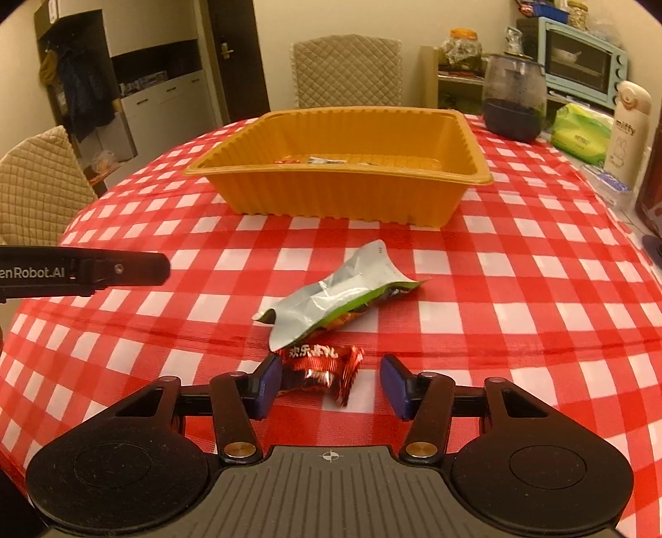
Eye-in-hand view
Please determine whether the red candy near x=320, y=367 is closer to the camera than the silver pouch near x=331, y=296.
yes
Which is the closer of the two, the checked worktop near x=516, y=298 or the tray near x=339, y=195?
the checked worktop
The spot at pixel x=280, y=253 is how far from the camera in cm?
about 25.5 cm
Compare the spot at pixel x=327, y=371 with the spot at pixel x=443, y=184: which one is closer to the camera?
the spot at pixel x=327, y=371
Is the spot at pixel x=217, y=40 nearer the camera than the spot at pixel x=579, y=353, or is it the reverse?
the spot at pixel x=579, y=353
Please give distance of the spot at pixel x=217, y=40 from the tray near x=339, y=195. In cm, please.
about 333.0 cm
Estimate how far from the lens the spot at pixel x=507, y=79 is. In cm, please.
about 37.5 cm
